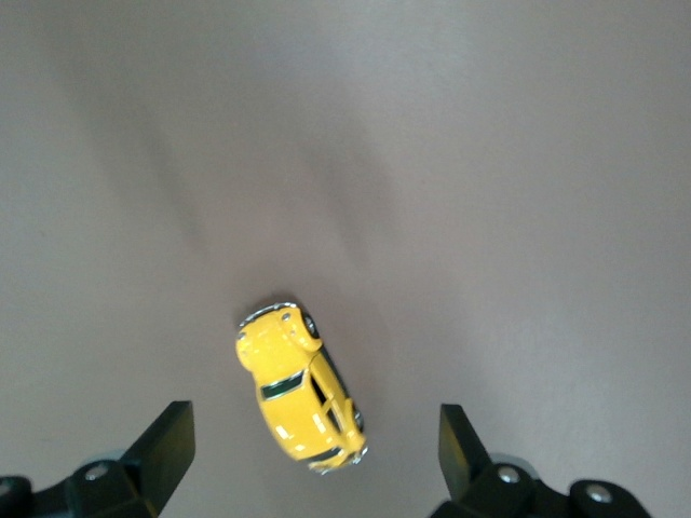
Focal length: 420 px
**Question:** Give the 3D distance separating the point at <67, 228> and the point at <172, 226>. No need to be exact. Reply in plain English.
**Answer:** 3 inches or so.

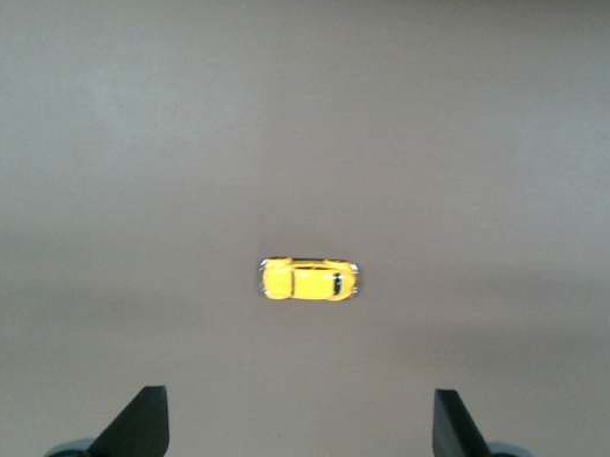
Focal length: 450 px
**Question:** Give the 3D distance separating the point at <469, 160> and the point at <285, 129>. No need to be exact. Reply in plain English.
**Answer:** 8 inches or so.

